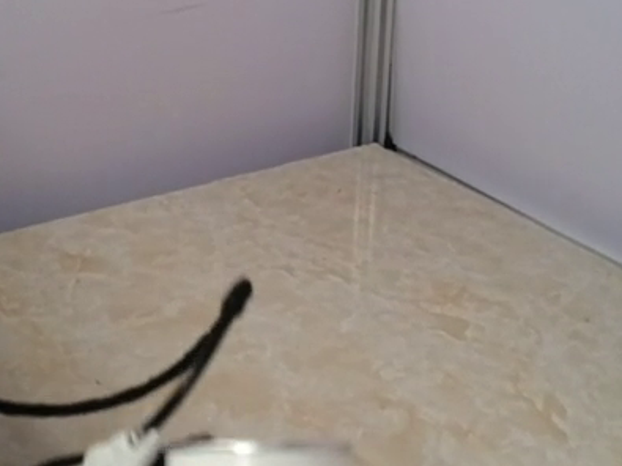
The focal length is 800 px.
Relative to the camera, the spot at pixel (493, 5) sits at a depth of 0.797 metres.
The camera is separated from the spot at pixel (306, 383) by 0.546 metres.
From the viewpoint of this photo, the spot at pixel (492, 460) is 0.482 metres away.
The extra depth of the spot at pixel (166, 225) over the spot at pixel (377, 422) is 0.237 metres.
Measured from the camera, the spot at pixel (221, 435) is 0.496 metres away.
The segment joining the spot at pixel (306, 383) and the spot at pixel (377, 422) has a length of 0.060 metres.
